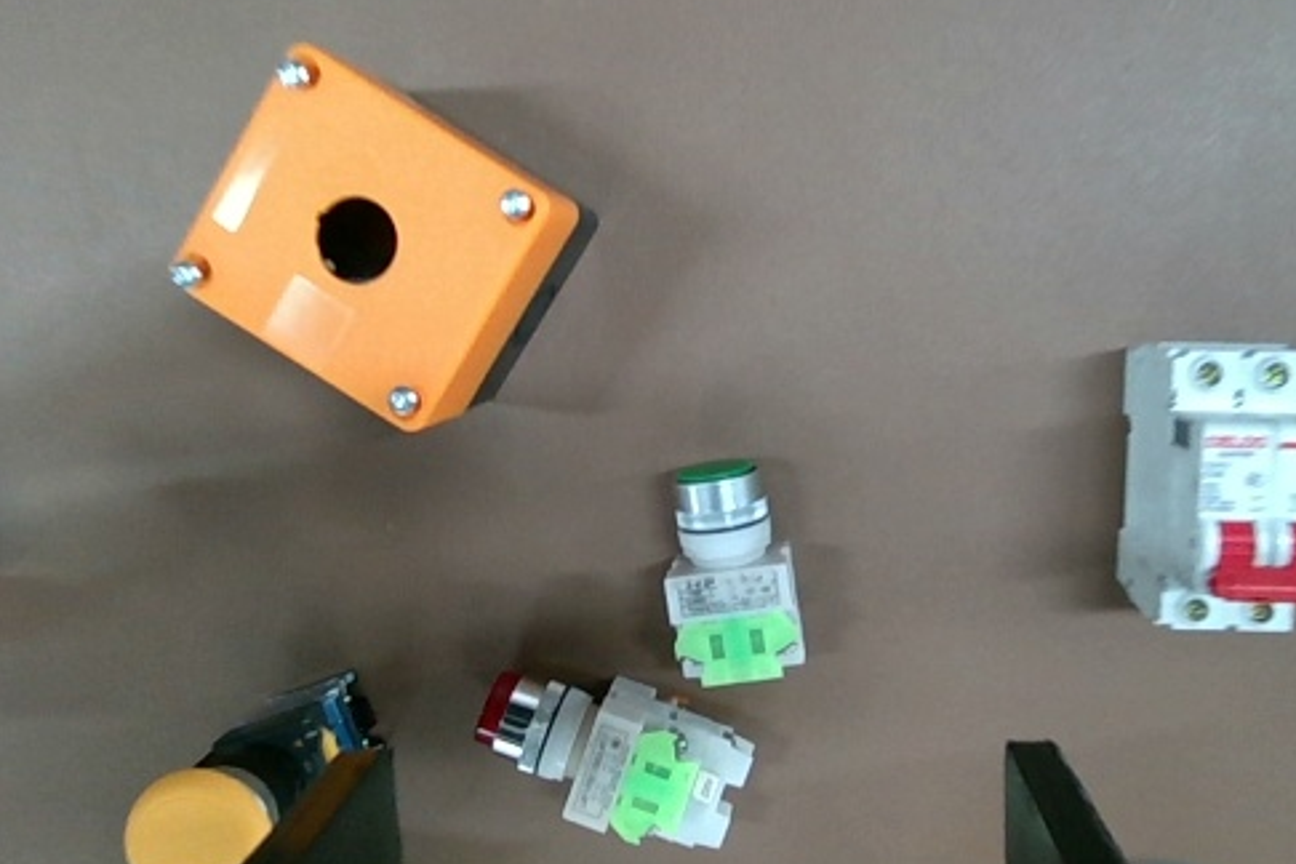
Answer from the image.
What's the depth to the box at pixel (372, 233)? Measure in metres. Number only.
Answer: 0.28
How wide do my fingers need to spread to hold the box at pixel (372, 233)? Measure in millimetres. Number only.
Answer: 99
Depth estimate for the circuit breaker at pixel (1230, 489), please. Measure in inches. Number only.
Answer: 10
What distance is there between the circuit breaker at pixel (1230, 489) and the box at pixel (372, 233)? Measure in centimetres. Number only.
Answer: 23
